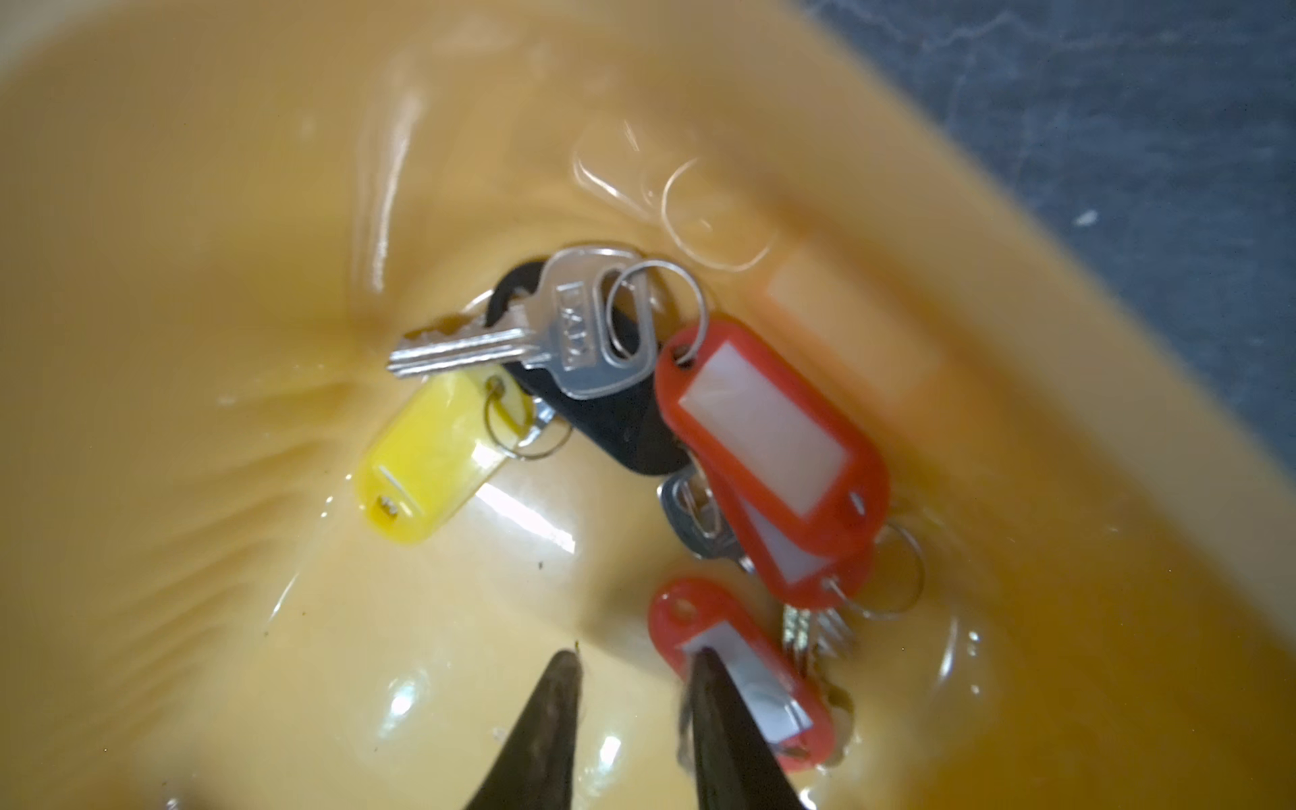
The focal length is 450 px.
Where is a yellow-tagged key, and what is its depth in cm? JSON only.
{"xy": [434, 457], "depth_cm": 9.5}
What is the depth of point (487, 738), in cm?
11.7
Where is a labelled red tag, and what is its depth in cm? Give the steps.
Location: (767, 434)
Edge pixels: (707, 332), (847, 557)
Size in the image = sqrt((847 - 707)^2 + (557 - 332)^2) = 265 px
Actual size ≈ 4.6 cm
Distance from the camera = focal length * actual size / size in the image = 450 * 4.6 / 265 = 7.8 cm
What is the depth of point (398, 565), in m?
0.108
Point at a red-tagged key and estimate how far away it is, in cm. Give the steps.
Location: (699, 617)
Edge pixels: (663, 587), (819, 763)
Size in the image = sqrt((819 - 663)^2 + (763 - 587)^2) = 235 px
Actual size ≈ 4.7 cm
Distance from the camera = focal length * actual size / size in the image = 450 * 4.7 / 235 = 9.0 cm
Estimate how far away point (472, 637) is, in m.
0.110
